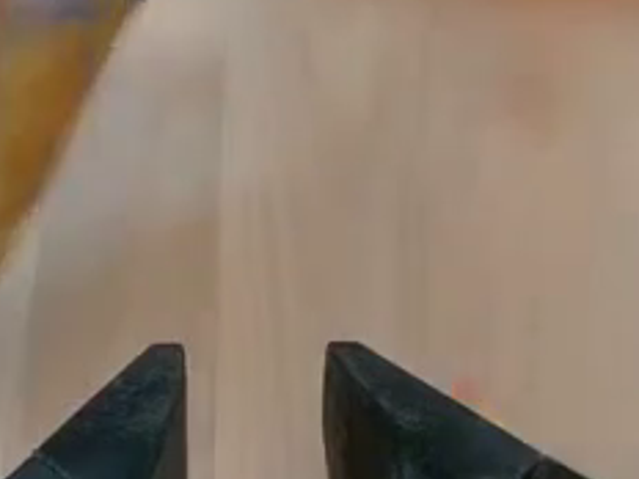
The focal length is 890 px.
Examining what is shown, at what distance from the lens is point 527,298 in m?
0.230

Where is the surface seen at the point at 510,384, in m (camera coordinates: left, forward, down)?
(-0.044, 0.219, 0.034)

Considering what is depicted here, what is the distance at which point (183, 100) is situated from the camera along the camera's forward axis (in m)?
0.251

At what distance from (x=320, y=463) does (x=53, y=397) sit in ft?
0.212

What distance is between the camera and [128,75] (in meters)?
0.254

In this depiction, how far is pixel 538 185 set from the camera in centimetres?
24.6

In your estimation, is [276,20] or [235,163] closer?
[235,163]

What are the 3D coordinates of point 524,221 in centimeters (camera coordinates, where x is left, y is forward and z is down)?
(-5.1, 24.1, -0.5)

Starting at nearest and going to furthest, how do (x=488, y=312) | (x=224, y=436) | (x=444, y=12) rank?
(x=224, y=436), (x=488, y=312), (x=444, y=12)

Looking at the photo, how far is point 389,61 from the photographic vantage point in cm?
26.3

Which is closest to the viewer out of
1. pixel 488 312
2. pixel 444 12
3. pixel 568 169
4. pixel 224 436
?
pixel 224 436

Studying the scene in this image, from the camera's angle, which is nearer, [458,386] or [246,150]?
[458,386]

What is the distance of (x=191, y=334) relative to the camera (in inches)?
8.57

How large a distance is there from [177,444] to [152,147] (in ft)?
0.534

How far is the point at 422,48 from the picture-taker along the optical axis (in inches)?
10.48

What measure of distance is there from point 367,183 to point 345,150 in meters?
0.012

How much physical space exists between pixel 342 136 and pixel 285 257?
41mm

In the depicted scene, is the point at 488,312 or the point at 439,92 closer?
the point at 488,312

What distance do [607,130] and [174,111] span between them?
0.388 ft

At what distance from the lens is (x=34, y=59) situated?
164mm

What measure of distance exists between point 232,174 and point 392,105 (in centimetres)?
5.0

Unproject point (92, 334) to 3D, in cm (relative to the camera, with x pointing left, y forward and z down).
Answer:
(5.6, 21.5, 2.3)

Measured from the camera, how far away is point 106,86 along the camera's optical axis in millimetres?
252
